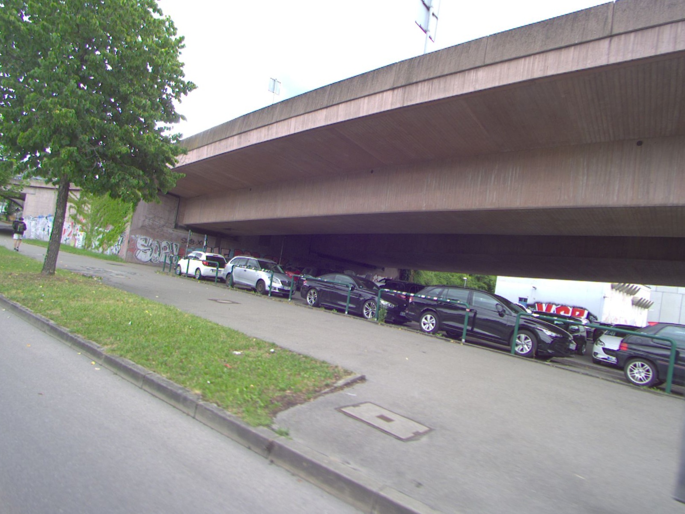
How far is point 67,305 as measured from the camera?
768 centimetres

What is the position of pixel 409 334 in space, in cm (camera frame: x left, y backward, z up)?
(-173, -1082, -194)

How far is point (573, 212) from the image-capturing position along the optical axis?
14018 mm

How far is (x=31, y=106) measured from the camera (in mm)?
9291

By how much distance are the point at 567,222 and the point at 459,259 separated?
1556 cm

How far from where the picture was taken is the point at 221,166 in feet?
76.0

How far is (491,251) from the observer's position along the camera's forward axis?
26354mm

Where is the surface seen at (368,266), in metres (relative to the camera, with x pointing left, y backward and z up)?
(-2.90, -46.98, -1.06)

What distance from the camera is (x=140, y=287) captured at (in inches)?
557

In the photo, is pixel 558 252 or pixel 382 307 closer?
pixel 382 307

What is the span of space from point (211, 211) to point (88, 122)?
20.4 meters

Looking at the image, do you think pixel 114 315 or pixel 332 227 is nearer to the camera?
pixel 114 315

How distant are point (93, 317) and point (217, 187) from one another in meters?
21.8

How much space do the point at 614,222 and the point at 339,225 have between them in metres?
12.7

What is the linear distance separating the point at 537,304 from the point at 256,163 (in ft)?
127

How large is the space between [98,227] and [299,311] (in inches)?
1185

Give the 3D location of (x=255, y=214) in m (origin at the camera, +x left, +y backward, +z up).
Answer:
(5.16, -25.45, 2.42)

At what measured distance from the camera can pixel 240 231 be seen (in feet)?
105

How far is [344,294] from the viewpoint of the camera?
14482mm

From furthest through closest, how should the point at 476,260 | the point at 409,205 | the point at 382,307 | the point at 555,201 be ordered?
the point at 476,260 > the point at 409,205 > the point at 555,201 > the point at 382,307

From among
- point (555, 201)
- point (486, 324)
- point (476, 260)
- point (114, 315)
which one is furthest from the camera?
point (476, 260)

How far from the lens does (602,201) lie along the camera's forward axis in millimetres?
13017

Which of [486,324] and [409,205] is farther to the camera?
[409,205]
